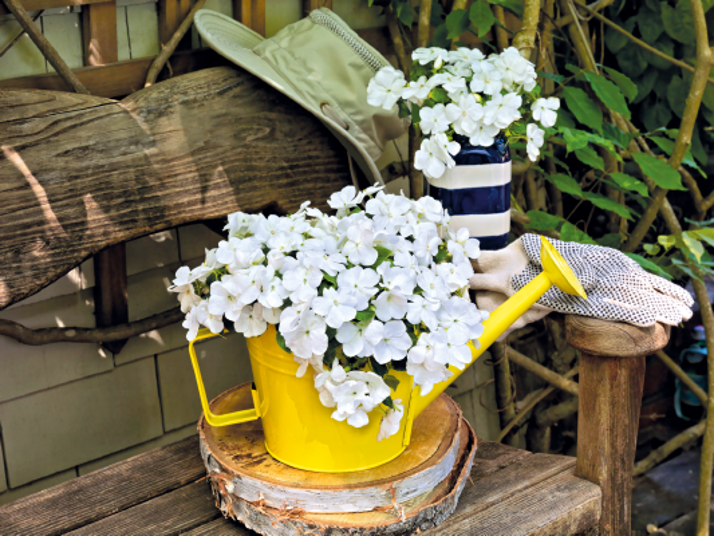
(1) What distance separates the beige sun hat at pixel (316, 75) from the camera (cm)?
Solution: Looks like 129.2 cm.
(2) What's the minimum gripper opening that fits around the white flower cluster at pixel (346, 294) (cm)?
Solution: That'd be about 28.0 cm.
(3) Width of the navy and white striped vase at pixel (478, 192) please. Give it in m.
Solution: My estimate is 0.092 m.
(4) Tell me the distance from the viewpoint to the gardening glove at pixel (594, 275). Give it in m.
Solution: It's 1.180 m away.
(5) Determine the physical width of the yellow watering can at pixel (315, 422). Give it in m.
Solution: Best guess: 0.171 m.
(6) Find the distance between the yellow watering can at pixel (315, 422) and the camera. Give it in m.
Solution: Depth: 1.040 m.
